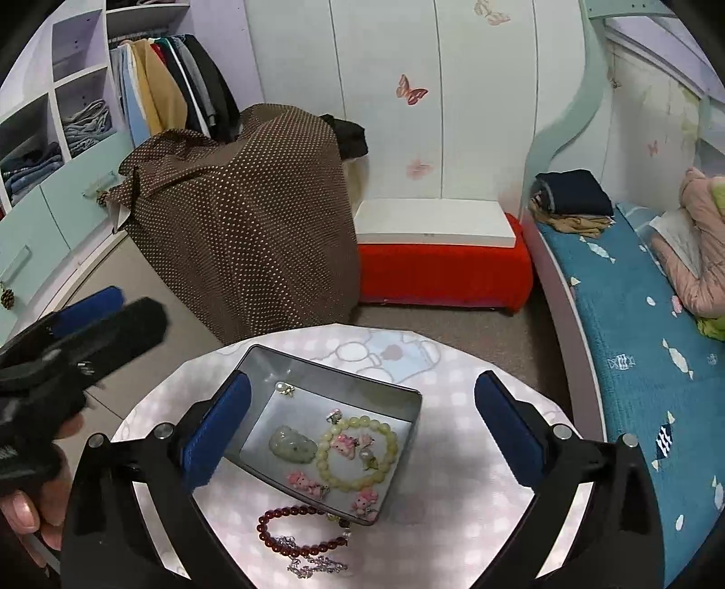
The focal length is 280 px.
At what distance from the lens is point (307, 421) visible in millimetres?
230

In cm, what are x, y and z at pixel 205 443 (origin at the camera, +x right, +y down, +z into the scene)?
(-4.7, 4.5, 6.6)

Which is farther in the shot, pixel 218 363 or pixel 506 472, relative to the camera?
pixel 218 363

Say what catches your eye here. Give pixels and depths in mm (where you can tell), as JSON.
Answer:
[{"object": "round pink-checked table", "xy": [453, 394], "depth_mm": 231}, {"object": "silver chain", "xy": [317, 564]}, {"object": "bed", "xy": [635, 326]}, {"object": "silver metal tin", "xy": [332, 383], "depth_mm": 209}, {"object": "red bench", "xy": [444, 267], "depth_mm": 1000}, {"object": "pale green bead bracelet", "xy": [393, 446]}]

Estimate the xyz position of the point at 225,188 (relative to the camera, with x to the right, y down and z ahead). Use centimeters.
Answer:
(-26.3, -20.5, 46.7)

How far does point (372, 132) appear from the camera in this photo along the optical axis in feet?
3.344

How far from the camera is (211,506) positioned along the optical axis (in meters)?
0.171

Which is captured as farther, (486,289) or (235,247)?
(486,289)

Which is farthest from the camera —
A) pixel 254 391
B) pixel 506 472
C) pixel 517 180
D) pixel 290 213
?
pixel 517 180

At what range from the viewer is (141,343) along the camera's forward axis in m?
0.075

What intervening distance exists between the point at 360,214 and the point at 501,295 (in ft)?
2.207

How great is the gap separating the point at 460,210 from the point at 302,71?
2.902 feet

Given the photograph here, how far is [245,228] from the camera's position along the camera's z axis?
1.703ft

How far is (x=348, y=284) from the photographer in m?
0.973

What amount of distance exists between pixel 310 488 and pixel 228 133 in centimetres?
118.2

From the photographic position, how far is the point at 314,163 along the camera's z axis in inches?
27.04

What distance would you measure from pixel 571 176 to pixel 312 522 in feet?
4.105

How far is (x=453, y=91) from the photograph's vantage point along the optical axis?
0.824m
